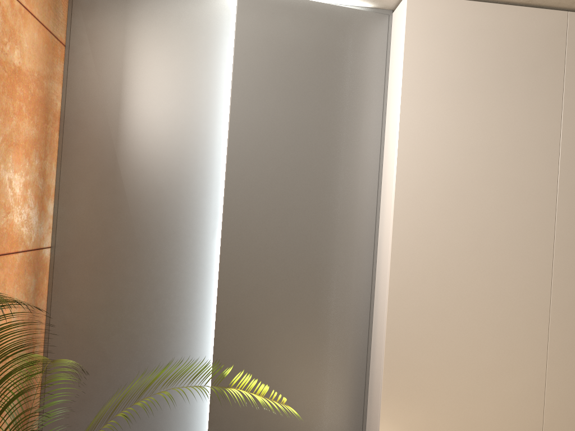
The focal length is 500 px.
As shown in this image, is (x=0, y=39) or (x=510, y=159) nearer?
(x=0, y=39)

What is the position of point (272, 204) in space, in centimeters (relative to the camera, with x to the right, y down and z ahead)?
(-7, -5, 239)

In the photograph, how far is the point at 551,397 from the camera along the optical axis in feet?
7.82

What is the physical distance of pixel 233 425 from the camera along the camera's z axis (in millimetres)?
2350

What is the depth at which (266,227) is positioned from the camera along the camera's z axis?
2.38m

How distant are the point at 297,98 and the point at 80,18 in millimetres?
1115

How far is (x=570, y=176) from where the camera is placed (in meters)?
2.40

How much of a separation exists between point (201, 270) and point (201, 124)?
0.72 m

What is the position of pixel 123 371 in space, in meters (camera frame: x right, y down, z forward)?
(-0.79, 0.76, 2.42)

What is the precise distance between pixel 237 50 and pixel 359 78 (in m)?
0.62

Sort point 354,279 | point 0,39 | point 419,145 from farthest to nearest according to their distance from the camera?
1. point 354,279
2. point 419,145
3. point 0,39

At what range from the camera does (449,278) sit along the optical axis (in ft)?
7.68

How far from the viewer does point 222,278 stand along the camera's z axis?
233 cm

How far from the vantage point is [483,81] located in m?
2.36

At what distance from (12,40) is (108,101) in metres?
0.58

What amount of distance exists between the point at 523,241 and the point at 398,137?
0.78 metres

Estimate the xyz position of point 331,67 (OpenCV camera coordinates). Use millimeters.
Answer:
(218, -732, 2464)

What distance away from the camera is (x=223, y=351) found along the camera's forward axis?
233 cm

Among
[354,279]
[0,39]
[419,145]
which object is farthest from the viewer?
[354,279]

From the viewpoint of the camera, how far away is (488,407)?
2.35 m

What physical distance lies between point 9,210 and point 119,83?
826 millimetres

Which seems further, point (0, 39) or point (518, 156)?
point (518, 156)
